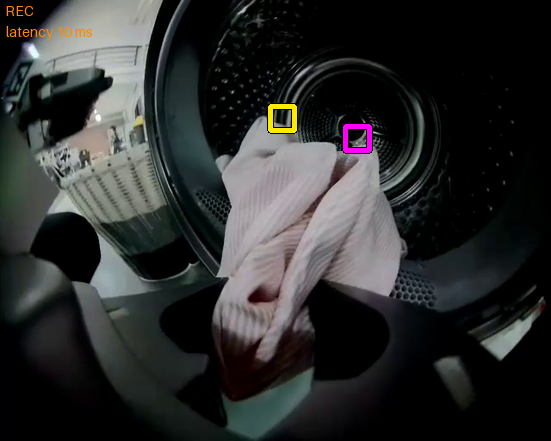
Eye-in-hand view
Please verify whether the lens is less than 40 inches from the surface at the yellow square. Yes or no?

yes

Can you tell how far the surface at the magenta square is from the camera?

12.8 inches

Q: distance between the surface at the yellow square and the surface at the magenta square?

9.9 inches

